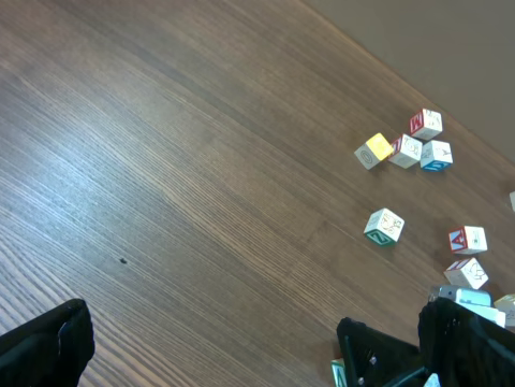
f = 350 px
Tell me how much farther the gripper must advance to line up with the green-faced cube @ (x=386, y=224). 278 millimetres or so.
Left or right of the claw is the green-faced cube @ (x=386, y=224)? Right, as far as I can tell.
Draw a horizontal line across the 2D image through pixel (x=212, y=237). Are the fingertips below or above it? The fingertips appear below pixel (x=212, y=237) in the 2D image.
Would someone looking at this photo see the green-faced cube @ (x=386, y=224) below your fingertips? No.
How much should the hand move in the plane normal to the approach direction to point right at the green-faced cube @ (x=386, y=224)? Shift 145 millimetres right and 137 millimetres down.
